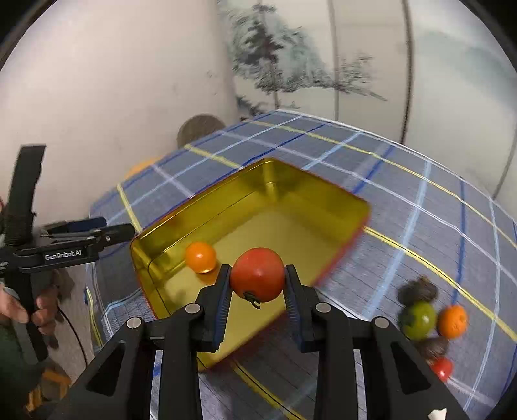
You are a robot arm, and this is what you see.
(1) Which wording, farther from or closer to, turns 'the smooth orange fruit at <200, 256> is ___ the lens than the tomato at <257, 274>' into an incorrect statement?
Solution: closer to
(2) A laser rangefinder at the camera fires one pulse that strikes both the tomato at <257, 274> and the smooth orange fruit at <200, 256>. Does the reflection off the tomato at <257, 274> come back later?
Solution: no
